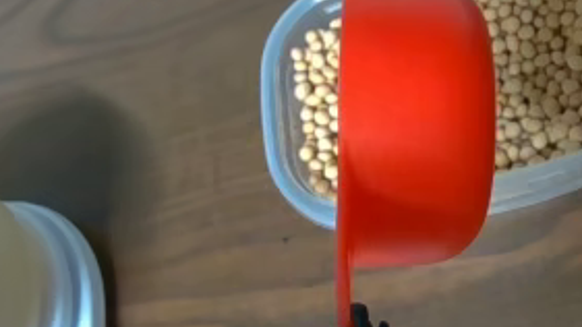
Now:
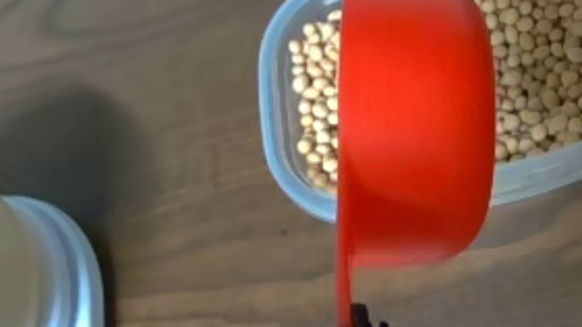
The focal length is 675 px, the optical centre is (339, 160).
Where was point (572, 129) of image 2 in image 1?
[573, 137]
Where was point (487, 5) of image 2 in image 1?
[489, 13]
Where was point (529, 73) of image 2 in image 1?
[530, 81]
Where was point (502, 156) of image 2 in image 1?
[503, 163]
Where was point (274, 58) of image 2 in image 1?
[276, 65]
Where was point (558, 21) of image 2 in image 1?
[559, 30]
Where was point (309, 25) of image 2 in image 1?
[311, 33]
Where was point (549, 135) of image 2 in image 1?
[550, 143]
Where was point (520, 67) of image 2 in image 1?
[522, 75]
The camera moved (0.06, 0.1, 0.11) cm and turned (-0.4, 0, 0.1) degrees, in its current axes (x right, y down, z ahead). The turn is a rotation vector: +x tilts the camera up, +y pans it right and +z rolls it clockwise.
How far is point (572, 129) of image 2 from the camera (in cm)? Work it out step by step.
Same point in image 1: (573, 137)
Lens distortion: small
Without the rotation = (573, 137) rotated by (0.4, 0, -0.1) degrees = (573, 132)
Shift in y = 132 - 129 = 3 px, too small to triangulate
Estimated depth ≈ 25.6 cm
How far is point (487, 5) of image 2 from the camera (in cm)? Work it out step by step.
Same point in image 1: (489, 13)
Lens distortion: small
Without the rotation = (489, 13) rotated by (0.4, 0, -0.1) degrees = (489, 8)
Shift in y = 8 - 5 = 3 px, too small to triangulate
Estimated depth ≈ 29.1 cm
